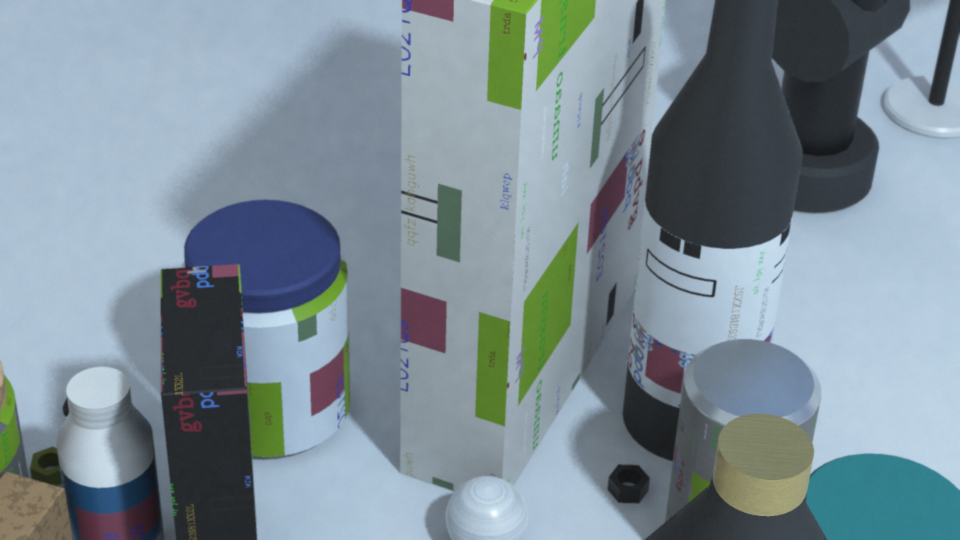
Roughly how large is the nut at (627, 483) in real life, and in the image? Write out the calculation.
Actual size ≈ 2.2 cm
Opposite edges: (608, 483), (649, 483)
Size in the image = 649 − 608 = 41 px
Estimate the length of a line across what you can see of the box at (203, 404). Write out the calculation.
Actual size ≈ 3.8 cm
Opposite edges: (162, 407), (248, 401)
Size in the image = √((248 − 162)² + (407 − 401)²) = 86 px
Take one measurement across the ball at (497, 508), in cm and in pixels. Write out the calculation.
Actual size ≈ 4.0 cm
Opposite edges: (447, 508), (526, 508)
Size in the image = 526 − 447 = 79 px
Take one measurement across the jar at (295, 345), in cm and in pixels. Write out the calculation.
Actual size ≈ 13.7 cm
Opposite edges: (241, 202), (329, 436)
Size in the image = √((329 − 241)² + (436 − 202)²) = 250 px
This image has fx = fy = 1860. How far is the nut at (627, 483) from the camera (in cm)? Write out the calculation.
Distance from the camera = focal length × actual size / size in the image = 1860 × 2.2 / 41 = 99.8 cm
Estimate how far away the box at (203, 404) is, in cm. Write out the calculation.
Distance from the camera = focal length × actual size / size in the image = 1860 × 3.8 / 86 = 82.2 cm
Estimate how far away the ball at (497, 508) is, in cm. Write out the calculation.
Distance from the camera = focal length × actual size / size in the image = 1860 × 4.0 / 79 = 94.2 cm
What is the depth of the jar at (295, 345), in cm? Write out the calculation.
Distance from the camera = focal length × actual size / size in the image = 1860 × 13.7 / 250 = 101.9 cm
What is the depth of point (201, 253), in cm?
96.2
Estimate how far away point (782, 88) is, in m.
1.193
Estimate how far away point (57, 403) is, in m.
1.042
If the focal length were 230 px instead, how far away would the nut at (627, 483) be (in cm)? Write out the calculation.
Distance from the camera = focal length × actual size / size in the image = 230 × 2.2 / 41 = 12.3 cm
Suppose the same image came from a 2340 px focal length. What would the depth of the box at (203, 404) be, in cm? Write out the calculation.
Distance from the camera = focal length × actual size / size in the image = 2340 × 3.8 / 86 = 103.4 cm
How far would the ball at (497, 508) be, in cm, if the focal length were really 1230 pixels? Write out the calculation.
Distance from the camera = focal length × actual size / size in the image = 1230 × 4.0 / 79 = 62.3 cm
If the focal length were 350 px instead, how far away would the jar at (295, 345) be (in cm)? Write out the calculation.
Distance from the camera = focal length × actual size / size in the image = 350 × 13.7 / 250 = 19.2 cm
